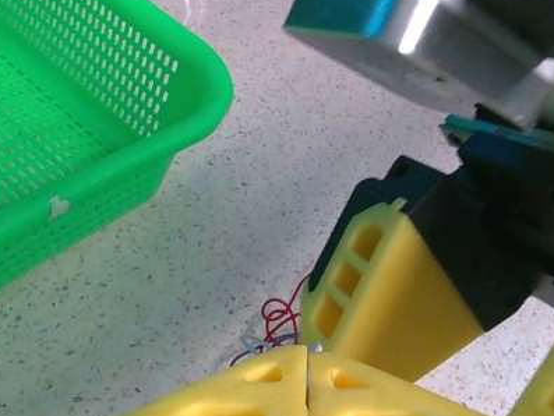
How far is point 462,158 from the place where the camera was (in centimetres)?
14.2

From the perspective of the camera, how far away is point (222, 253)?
1.206 feet

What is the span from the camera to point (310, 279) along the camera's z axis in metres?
0.161

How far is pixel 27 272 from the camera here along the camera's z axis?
0.324 m

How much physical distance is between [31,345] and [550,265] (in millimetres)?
261

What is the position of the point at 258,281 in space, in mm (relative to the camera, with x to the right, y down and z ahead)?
(-11, 48, 359)

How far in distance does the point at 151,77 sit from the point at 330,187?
16.1 centimetres

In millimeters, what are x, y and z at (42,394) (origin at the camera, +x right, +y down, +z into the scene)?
(-118, 94, 283)

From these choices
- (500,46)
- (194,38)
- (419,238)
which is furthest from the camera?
(194,38)

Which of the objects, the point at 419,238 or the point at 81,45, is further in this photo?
the point at 81,45

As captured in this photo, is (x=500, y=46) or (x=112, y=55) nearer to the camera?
(x=500, y=46)

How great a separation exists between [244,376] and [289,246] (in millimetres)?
305

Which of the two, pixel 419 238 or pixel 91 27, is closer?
pixel 419 238

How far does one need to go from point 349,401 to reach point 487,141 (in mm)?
89

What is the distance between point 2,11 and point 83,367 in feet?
1.002

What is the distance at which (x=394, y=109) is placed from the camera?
0.533m

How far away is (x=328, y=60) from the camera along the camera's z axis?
56.0 centimetres

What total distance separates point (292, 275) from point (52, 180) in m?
0.171

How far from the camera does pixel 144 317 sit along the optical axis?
324mm

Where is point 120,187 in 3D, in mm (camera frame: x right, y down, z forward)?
(-88, -12, 312)

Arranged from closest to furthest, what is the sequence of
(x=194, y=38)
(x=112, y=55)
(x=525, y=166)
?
(x=525, y=166) < (x=194, y=38) < (x=112, y=55)

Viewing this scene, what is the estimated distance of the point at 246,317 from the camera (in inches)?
13.39

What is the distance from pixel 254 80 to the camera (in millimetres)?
505
